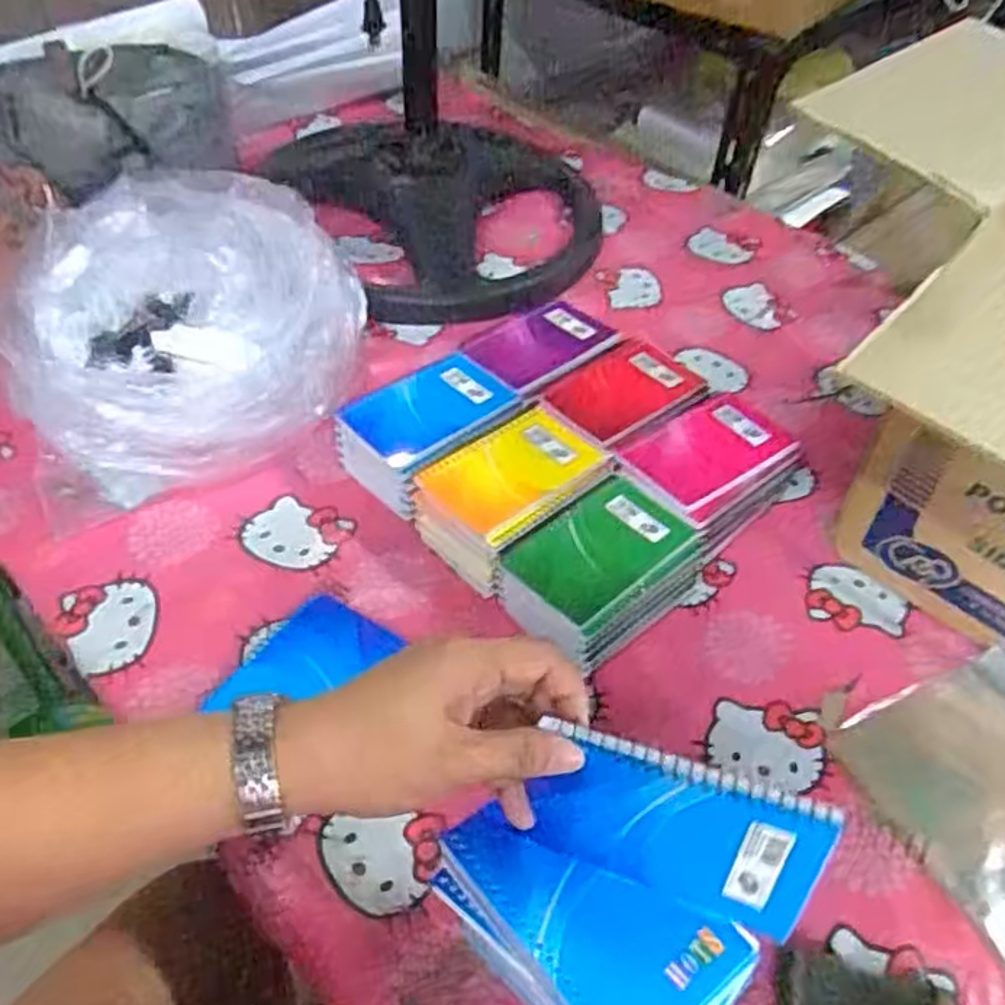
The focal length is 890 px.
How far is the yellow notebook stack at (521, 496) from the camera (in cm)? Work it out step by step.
Endpoints: (566, 419), (437, 555)
Real size ≈ 14.5 cm
Apparent size = sqrt((566 - 437)^2 + (555 - 419)^2) = 187 px
Distance from the camera = focal length * real size / apparent size = 890 * 14.5 / 187 = 69.0 cm
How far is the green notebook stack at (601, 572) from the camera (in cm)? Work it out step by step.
Endpoints: (522, 629), (671, 510)
Real size ≈ 13.9 cm
Apparent size = sqrt((671 - 522)^2 + (629 - 510)^2) = 191 px
Distance from the camera = focal length * real size / apparent size = 890 * 13.9 / 191 = 64.8 cm
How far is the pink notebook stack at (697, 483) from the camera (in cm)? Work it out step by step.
Endpoints: (653, 428), (751, 516)
Real size ≈ 10.7 cm
Apparent size = sqrt((751 - 653)^2 + (516 - 428)^2) = 132 px
Distance from the camera = focal length * real size / apparent size = 890 * 10.7 / 132 = 72.1 cm
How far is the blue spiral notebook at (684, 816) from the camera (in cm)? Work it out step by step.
Endpoints: (529, 783), (814, 890)
Real size ≈ 13.2 cm
Apparent size = sqrt((814 - 529)^2 + (890 - 783)^2) = 304 px
Distance from the camera = focal length * real size / apparent size = 890 * 13.2 / 304 = 38.6 cm
